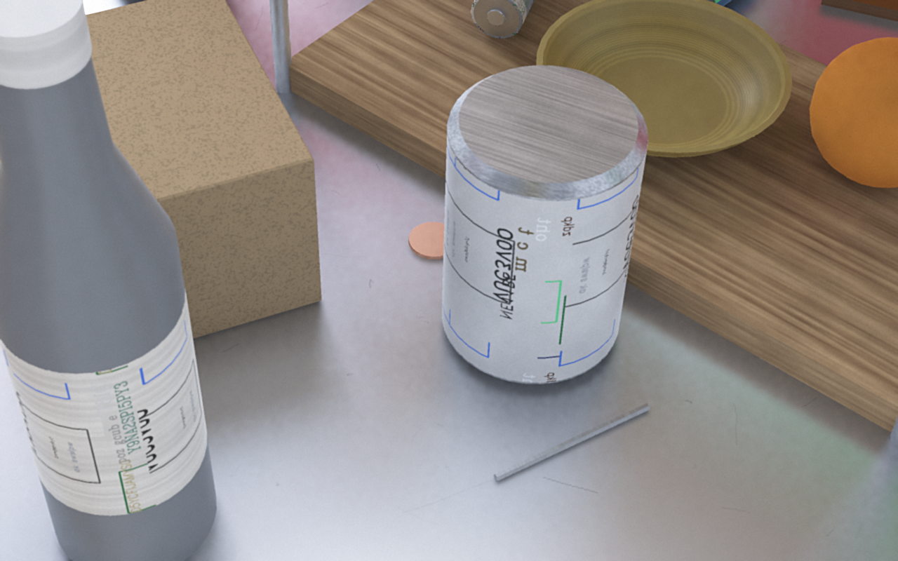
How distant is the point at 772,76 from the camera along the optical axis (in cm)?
70.0

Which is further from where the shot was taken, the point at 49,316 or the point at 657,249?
the point at 657,249

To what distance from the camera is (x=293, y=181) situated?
23.07 inches

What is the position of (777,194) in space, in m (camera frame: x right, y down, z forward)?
(0.145, -0.038, 0.670)

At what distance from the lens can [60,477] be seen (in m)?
0.506

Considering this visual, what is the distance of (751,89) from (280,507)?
301 mm

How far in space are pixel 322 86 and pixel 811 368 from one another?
0.867 feet

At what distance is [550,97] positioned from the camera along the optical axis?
565 mm

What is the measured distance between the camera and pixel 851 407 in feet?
1.988

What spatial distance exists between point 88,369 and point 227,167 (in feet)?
0.452

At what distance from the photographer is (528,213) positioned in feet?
1.769

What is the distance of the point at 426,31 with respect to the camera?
745 millimetres

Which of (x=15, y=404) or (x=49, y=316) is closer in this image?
(x=49, y=316)

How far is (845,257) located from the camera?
64.5 centimetres

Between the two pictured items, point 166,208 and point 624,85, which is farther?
point 624,85

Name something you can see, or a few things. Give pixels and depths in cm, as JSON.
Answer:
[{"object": "bowl", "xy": [678, 68], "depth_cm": 72.4}, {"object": "can", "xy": [539, 221], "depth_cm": 54.1}]

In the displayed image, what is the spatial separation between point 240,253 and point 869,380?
0.254 m

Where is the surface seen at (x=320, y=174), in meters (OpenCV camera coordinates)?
(-0.059, -0.048, 0.695)
